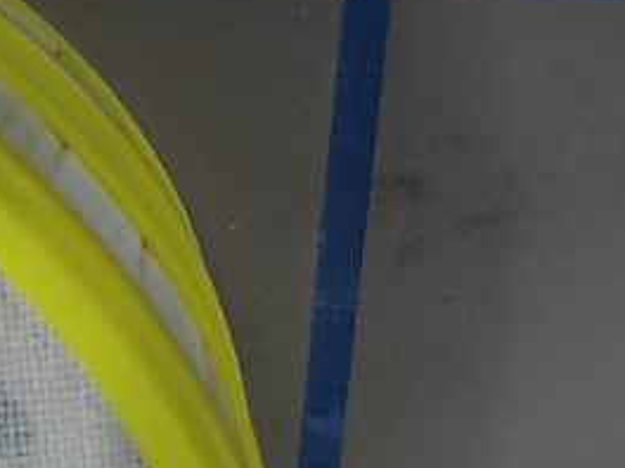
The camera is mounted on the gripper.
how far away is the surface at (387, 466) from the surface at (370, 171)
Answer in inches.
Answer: They're about 2.8 in apart.
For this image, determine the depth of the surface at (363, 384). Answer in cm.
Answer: Roughly 25.5 cm.
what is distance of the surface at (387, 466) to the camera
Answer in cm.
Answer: About 26.1 cm from the camera.
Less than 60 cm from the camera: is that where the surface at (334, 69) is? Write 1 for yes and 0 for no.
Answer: 1
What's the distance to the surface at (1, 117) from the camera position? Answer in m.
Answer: Depth: 0.114 m.
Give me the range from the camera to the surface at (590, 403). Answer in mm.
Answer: Estimated at 266 mm.
